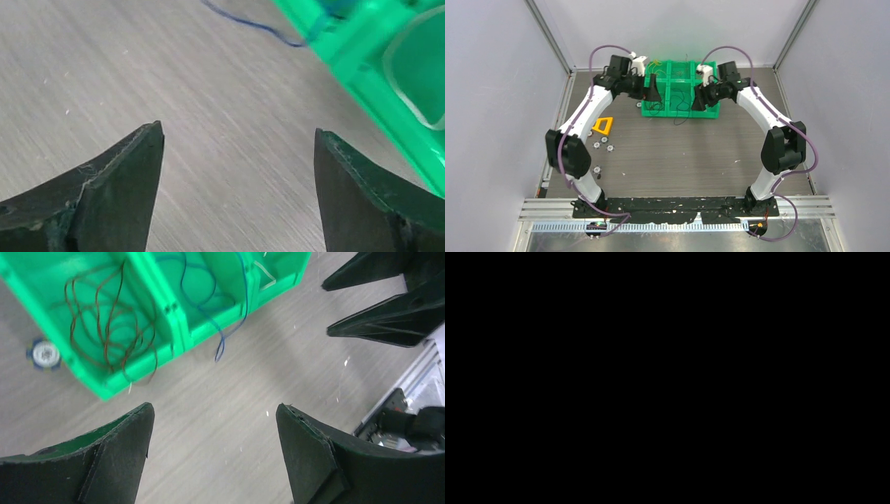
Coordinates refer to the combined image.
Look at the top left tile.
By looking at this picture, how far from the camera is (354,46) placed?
23.0 centimetres

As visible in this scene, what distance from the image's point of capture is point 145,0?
335mm

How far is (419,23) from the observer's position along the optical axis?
263 mm

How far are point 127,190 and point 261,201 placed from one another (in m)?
0.224

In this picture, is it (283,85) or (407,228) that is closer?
(407,228)

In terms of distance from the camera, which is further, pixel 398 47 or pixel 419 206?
pixel 398 47

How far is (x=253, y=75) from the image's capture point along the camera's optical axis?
0.312 m

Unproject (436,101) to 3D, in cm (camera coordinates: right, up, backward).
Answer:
(13.8, 1.6, -26.6)

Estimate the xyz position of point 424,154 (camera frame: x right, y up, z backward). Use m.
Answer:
(0.116, -0.016, -0.240)

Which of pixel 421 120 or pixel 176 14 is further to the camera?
pixel 176 14

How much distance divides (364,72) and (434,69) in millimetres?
60

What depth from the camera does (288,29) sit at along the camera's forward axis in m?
0.298

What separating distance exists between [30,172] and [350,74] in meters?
0.303

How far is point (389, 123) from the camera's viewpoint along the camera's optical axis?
248 millimetres

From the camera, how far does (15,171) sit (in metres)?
0.409

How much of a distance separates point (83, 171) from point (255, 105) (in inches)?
8.65

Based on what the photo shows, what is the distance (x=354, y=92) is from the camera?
254 millimetres

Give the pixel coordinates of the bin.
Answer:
(376, 62)
